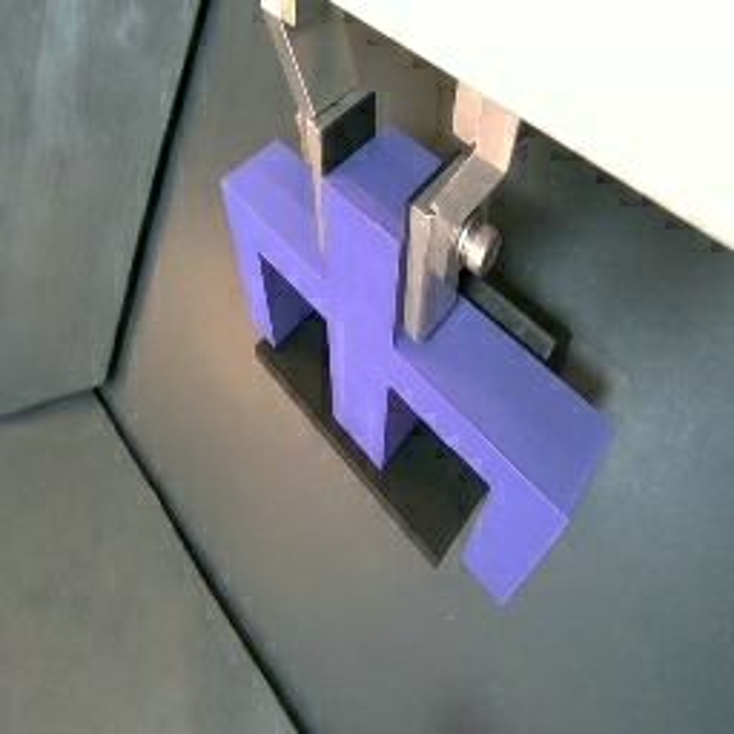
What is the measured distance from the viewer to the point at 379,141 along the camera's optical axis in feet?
0.459

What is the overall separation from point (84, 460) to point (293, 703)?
213 mm

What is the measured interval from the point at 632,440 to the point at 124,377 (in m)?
0.346

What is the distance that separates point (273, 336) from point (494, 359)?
0.113m

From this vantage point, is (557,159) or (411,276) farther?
(557,159)

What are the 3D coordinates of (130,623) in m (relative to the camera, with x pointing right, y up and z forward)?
(-0.154, -0.130, 0.298)

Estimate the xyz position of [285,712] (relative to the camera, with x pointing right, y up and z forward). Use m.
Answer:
(-0.046, -0.161, 0.276)

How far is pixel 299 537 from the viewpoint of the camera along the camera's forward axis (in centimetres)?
27.1

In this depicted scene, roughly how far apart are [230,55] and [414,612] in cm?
26.8

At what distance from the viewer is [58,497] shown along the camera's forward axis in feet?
1.099

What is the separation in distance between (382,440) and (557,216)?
0.333ft

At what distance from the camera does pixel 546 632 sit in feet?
0.652

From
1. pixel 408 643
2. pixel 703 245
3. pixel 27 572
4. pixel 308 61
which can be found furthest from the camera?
pixel 27 572

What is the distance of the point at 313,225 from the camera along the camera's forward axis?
17.0 centimetres

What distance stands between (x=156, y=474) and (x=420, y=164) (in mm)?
292

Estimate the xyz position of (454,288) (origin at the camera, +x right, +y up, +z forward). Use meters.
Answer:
(0.029, 0.018, 0.135)

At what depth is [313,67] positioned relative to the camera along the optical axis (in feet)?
0.399

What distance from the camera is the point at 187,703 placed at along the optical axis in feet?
0.913

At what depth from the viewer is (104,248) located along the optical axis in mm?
321

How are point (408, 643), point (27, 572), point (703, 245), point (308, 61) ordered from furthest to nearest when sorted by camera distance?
point (27, 572), point (408, 643), point (703, 245), point (308, 61)

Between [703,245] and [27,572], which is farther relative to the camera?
[27,572]

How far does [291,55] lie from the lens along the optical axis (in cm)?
11.7
